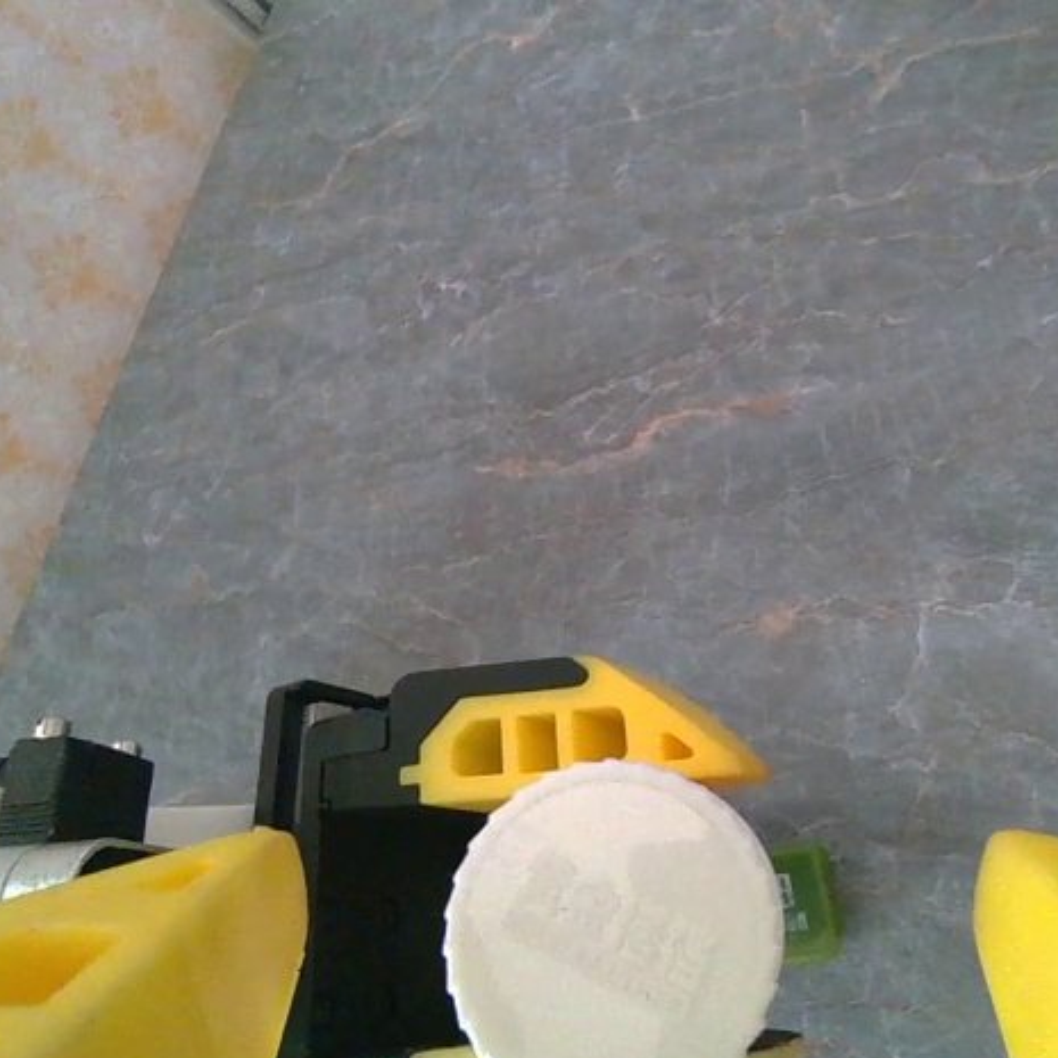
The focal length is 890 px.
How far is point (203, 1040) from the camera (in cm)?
7.3
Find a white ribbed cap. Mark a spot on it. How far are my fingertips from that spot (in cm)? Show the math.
Where the fingertips would meet: at (640, 873), depth ≈ 9.3 cm
White ribbed cap: at (615, 927), depth ≈ 10.9 cm
Forward = object depth − fingertip depth = 10.9 − 9.3 = 1.6 cm
Right of the fingertips ≈ -0.3 cm
Down from the fingertips ≈ 1.3 cm
Distance = √(forward² + right² + down²) = √(1.6² + (-0.3)² + 1.3²) = 2.1 cm
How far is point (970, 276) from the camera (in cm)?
37.8
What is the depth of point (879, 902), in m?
0.34
